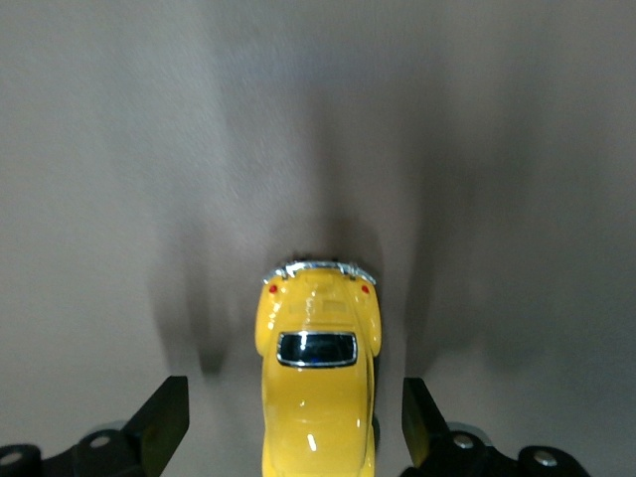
Q1. Point to the car, then give the depth in cm. Don't guess: give None if it isn't shown.
A1. 318,382, 12 cm

